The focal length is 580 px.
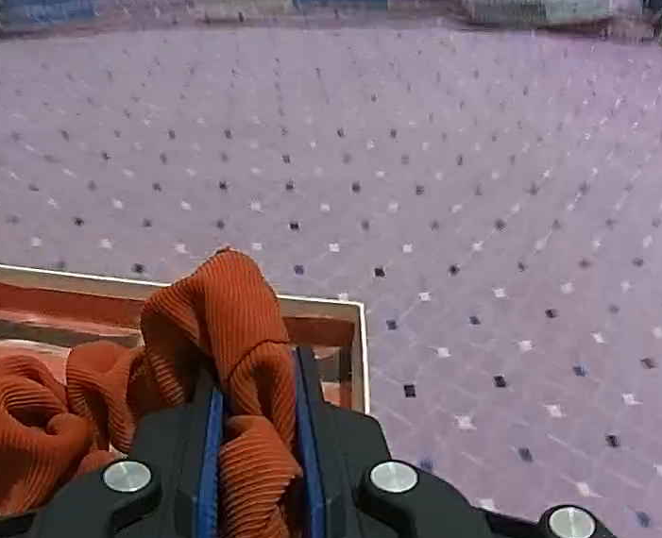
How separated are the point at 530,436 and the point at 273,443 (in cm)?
23.7

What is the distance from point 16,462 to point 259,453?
51 mm

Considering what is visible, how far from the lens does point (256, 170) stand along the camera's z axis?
0.49 m

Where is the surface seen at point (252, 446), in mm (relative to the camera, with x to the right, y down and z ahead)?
(-11, 28, 87)

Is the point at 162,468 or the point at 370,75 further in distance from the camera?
the point at 370,75

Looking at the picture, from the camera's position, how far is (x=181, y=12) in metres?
0.86

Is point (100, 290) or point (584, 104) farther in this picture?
point (584, 104)

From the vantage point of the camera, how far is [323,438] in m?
0.09

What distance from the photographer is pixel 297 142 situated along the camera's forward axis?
53.3 cm

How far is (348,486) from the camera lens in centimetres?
7.8

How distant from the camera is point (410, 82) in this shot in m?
0.70

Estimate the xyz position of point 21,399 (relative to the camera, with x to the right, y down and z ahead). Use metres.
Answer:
(-0.064, 0.029, 0.108)

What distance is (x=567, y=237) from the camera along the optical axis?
437mm

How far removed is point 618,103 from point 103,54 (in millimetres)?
727

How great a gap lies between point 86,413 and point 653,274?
1.379 feet

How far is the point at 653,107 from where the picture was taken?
2.362ft

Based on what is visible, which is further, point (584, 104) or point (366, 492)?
point (584, 104)

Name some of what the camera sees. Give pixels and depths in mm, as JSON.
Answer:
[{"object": "orange scrunchie", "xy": [99, 405], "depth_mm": 109}]
